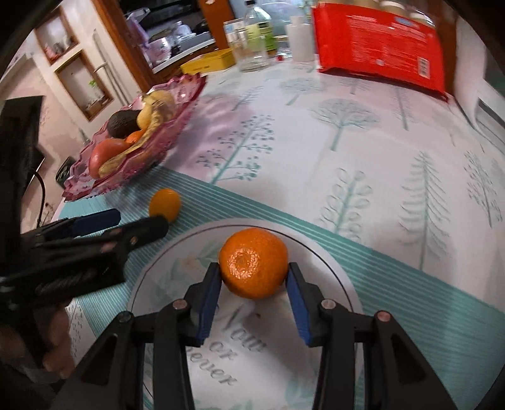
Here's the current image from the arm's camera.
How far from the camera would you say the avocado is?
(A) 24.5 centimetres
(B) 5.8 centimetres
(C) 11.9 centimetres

A

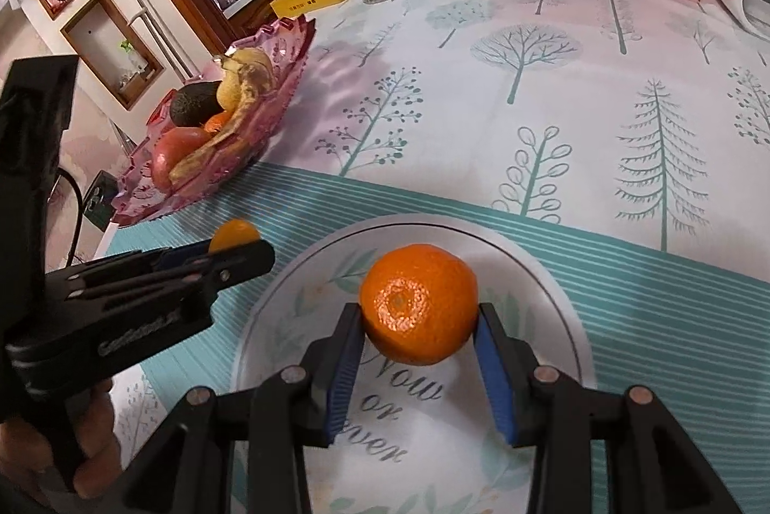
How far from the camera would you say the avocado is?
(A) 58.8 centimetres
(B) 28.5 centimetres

B

